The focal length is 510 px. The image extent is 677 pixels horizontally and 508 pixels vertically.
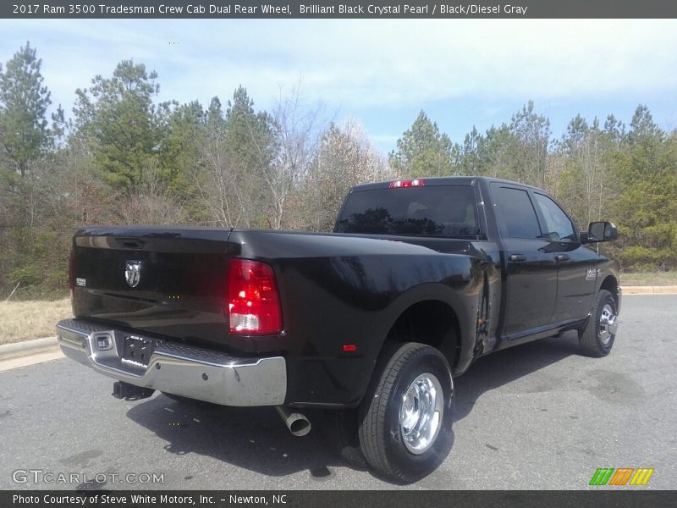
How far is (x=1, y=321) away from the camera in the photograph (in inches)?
294

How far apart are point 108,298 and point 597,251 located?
5247 mm

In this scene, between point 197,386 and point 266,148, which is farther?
point 266,148

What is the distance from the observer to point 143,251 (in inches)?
115

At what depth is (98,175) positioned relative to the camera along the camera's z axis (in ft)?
77.2

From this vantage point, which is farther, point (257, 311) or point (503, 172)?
point (503, 172)

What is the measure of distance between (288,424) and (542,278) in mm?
2966

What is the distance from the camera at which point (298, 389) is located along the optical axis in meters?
2.56

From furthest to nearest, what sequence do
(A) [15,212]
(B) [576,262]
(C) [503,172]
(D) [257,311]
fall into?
(C) [503,172]
(A) [15,212]
(B) [576,262]
(D) [257,311]

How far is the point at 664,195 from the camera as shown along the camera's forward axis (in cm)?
1900

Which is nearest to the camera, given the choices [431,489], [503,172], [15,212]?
[431,489]

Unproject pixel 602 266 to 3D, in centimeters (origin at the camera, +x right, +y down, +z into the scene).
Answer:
(303, 14, 580)

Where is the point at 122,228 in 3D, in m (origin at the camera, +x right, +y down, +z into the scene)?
(-1.35, -0.16, 3.16)

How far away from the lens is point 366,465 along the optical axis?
3043 mm

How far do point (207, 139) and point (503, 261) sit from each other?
21.5 metres

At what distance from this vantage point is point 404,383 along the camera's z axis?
2959 mm

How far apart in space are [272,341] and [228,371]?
0.82 feet

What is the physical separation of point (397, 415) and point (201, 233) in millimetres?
1501

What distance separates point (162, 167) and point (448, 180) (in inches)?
949

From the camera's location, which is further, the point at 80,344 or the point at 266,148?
the point at 266,148

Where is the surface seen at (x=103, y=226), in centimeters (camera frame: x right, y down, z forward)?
(-154, -18, 332)

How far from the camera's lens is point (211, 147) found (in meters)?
19.5

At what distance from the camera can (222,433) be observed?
367cm
